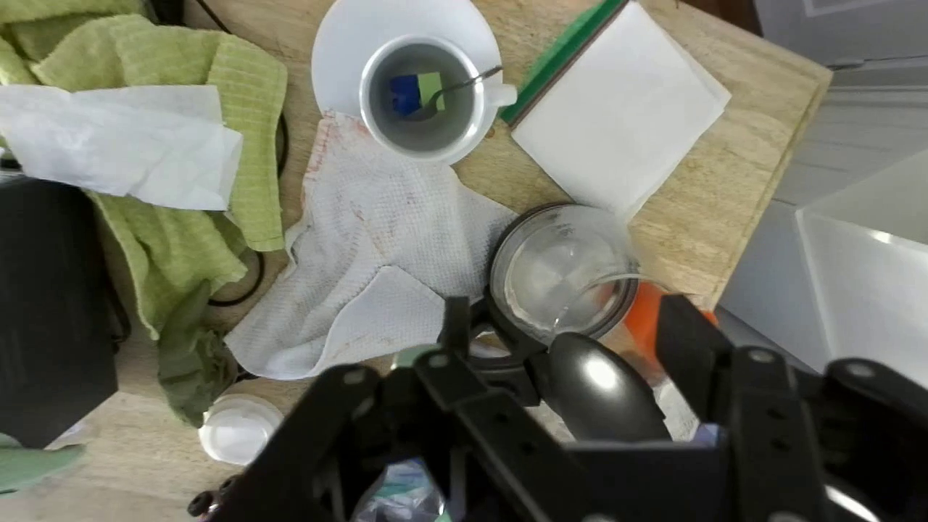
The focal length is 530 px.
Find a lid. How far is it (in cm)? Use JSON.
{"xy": [243, 419], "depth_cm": 56.6}
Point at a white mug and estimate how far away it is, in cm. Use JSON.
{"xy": [439, 138], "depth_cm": 43.4}
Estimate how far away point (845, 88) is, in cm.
102.0
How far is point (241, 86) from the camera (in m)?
0.448
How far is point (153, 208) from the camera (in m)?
0.457
